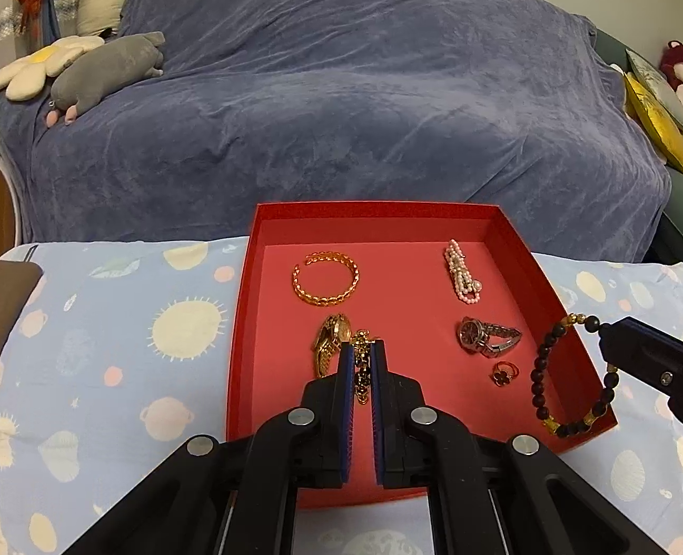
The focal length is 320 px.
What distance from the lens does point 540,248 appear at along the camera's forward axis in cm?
76.0

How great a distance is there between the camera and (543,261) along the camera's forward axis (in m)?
0.320

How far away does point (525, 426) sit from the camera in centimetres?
19.5

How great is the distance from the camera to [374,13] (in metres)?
0.785

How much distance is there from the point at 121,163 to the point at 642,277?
1.061m

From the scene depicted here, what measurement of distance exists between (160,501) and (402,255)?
29.0cm

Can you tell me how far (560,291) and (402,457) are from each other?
12.25 inches

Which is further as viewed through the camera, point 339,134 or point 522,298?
point 339,134

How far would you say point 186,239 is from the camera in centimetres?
77.2

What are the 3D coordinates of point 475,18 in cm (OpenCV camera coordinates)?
(45.1, -91.3, 80.6)

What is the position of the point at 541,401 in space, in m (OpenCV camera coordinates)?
(0.112, 0.072, 0.151)

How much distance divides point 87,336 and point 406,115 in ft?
2.248

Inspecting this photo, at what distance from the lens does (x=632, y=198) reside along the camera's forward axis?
0.686 metres

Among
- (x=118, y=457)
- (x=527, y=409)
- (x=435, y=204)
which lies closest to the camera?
(x=118, y=457)

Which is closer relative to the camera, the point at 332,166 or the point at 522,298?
the point at 522,298

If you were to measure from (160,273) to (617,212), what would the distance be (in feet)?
3.628

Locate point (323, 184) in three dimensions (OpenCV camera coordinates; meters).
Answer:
(-0.041, -0.202, 0.693)

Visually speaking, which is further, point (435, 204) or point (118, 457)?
point (435, 204)

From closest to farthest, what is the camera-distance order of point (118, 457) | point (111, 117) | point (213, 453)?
point (213, 453) → point (118, 457) → point (111, 117)

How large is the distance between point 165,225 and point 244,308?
2.206 feet

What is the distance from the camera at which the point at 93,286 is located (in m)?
0.260

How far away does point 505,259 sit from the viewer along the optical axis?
0.292 metres

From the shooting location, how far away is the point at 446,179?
2.242 feet
